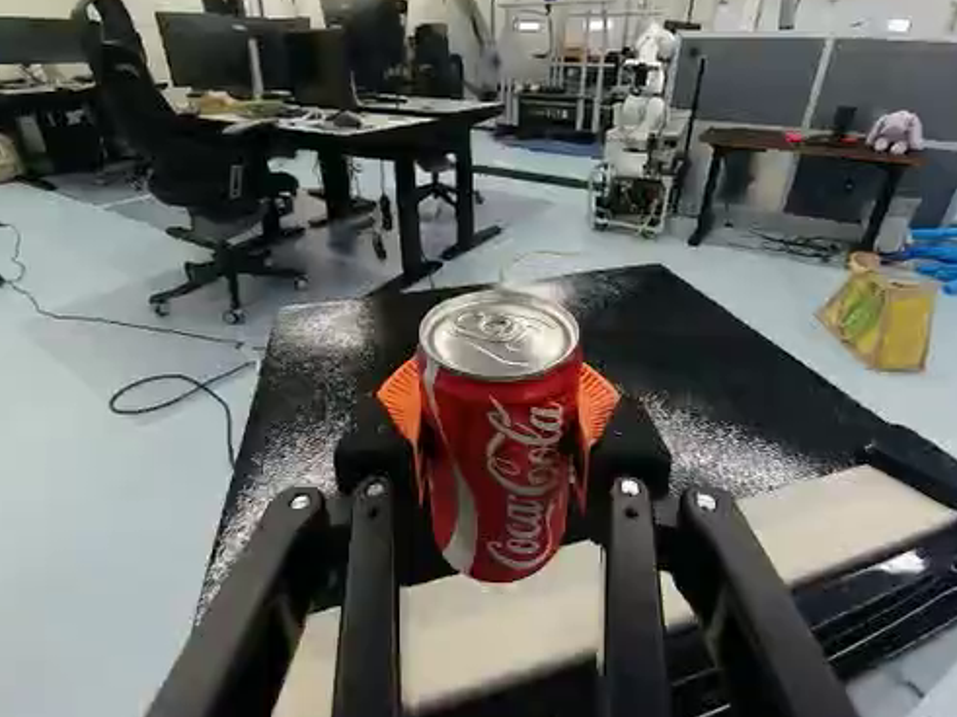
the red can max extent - 4.5 inches.
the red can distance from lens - 6.0 inches.
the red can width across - 1.7 inches.
